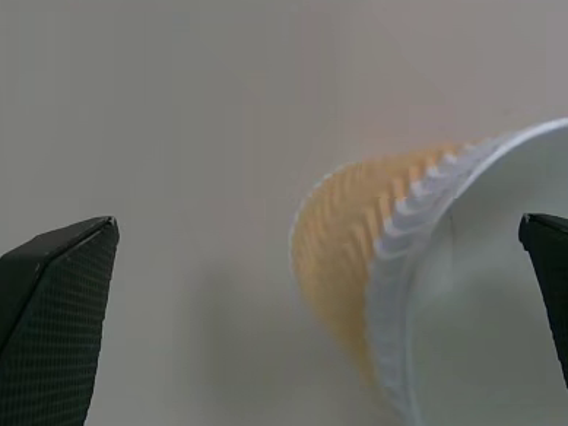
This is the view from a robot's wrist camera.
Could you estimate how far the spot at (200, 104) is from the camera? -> 164 millimetres.
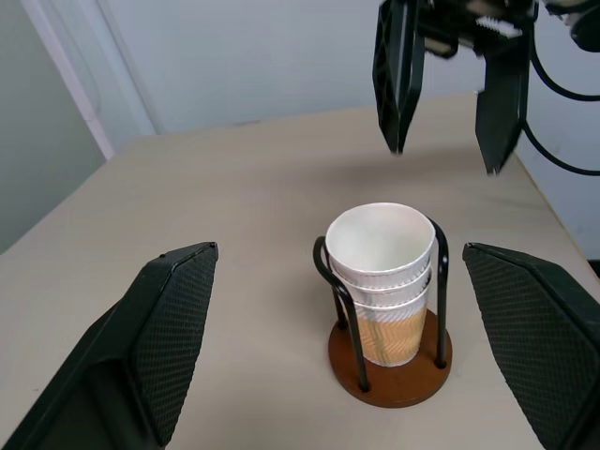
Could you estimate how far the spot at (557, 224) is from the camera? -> 389 millimetres.
